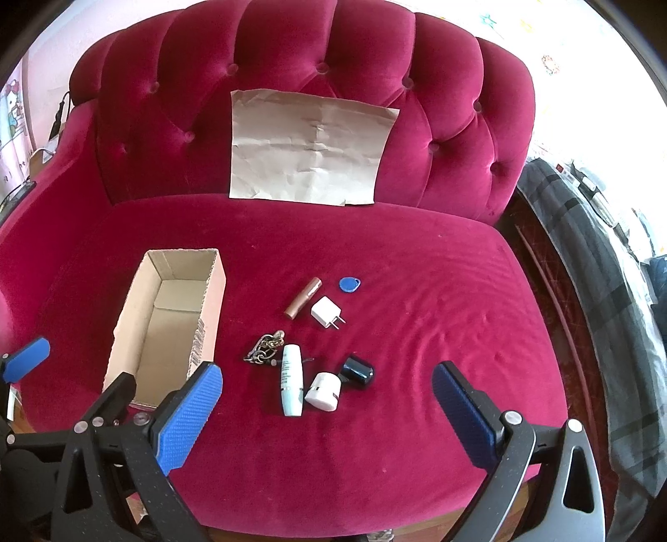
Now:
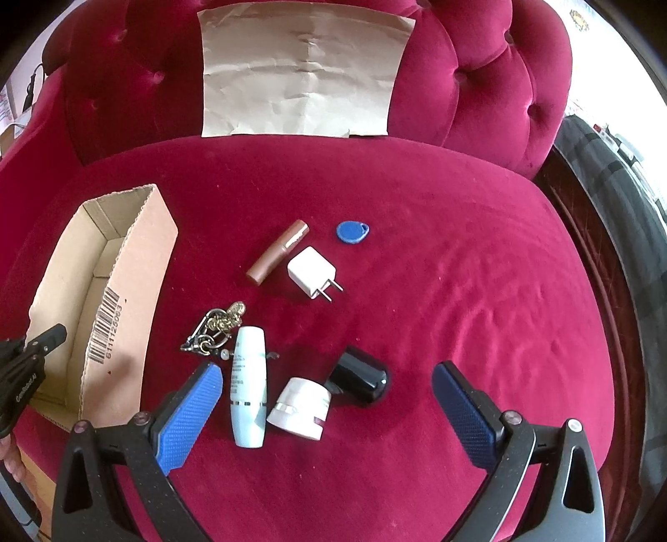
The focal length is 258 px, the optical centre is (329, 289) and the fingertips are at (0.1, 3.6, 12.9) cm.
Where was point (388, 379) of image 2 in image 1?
[374, 373]
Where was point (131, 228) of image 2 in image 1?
[208, 280]
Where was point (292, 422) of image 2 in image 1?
[322, 396]
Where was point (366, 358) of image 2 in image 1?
[361, 361]
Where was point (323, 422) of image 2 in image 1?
[338, 399]
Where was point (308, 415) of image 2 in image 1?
[330, 393]
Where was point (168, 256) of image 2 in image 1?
[222, 296]
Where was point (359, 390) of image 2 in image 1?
[357, 379]
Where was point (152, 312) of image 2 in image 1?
[215, 335]
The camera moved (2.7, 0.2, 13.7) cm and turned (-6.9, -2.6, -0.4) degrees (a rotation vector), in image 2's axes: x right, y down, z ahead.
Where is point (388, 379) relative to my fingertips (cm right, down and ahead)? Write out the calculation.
Match in image 1: (374, 373)
Lens distortion: small
With the camera's turn undone = (374, 373) rotated by (6.9, 2.6, 0.4) degrees = (384, 341)
Disparity in y = 341 - 379 = -38 px
Pixels from centre = 341 - 289 = 52 px
Depth = (focal length · move down - pixels from centre · move ahead) / disparity = (258 · 0.2 - 52 · 13.7) / (-38) = (51.6 - 712.4) / (-38) = -660.8 / (-38) = 17.4 cm
Right of the camera ≈ 4.3 cm
Down from the camera ≈ 6.5 cm
From the fingertips = (right, down, depth) - fingertips = (4.3, 6.5, 17.4) - (0.1, 3.6, 12.9) = (4.2, 2.9, 4.5) cm
If I closed now, would that point be between the fingertips? no
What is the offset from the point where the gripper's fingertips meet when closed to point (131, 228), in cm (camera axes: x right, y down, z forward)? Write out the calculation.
Match in image 1: (208, 280)
Lens distortion: too large to triangulate
Depth ≈ 15.1 cm
Right of the camera ≈ -15.4 cm
Down from the camera ≈ -4.7 cm
From the fingertips = (right, down, depth) - fingertips = (-15.4, -4.7, 15.1) - (0.1, 3.6, 12.9) = (-15.5, -8.3, 2.2) cm
If I closed now, would that point be between the fingertips? no
